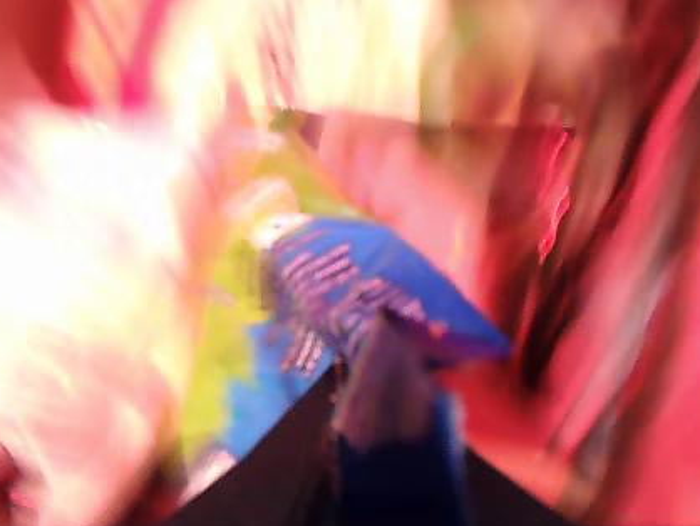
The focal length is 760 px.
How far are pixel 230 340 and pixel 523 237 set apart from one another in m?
0.082

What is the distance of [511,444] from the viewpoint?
20.1cm

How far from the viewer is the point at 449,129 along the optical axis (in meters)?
0.186

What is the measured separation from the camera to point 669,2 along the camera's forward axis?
0.667 ft

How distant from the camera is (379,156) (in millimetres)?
188

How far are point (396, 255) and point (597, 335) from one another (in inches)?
3.67

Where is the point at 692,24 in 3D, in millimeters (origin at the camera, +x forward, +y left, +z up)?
(202, -91, 64)

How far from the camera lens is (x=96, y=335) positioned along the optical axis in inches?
6.75

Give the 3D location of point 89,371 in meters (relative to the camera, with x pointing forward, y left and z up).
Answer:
(0.171, 0.059, -0.024)

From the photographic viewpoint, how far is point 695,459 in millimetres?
191

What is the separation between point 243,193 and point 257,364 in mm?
44

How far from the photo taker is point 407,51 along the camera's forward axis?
0.575ft

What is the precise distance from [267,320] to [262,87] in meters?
0.063

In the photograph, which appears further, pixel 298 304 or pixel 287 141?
pixel 287 141

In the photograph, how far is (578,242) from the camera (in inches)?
7.94

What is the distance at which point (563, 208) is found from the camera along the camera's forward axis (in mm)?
204

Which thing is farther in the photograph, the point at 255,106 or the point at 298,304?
the point at 255,106

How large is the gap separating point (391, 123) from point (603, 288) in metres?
0.071

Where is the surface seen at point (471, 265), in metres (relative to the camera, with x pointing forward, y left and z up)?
(0.188, -0.030, -0.001)

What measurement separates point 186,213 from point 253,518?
0.107 m
